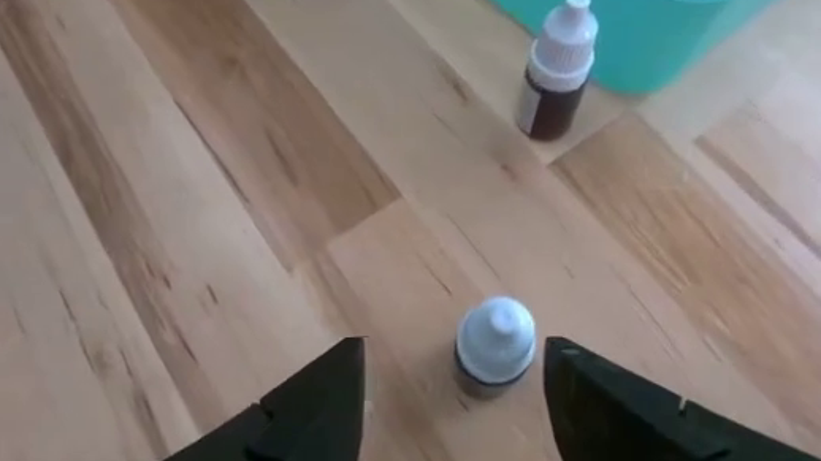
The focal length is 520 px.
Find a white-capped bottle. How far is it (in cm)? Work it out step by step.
Position in the image: (558, 67)
Edges: (530, 56), (587, 74)
Size in pixels = √((587 − 530)² + (74 − 56)²) = 60 px
Physical size ≈ 1.7 cm
Depth = focal length × physical size / size in pixels = 520 × 1.7 / 60 = 14.7 cm
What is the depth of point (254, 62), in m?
0.191
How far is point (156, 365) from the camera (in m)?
0.150
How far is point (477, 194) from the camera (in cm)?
16.5
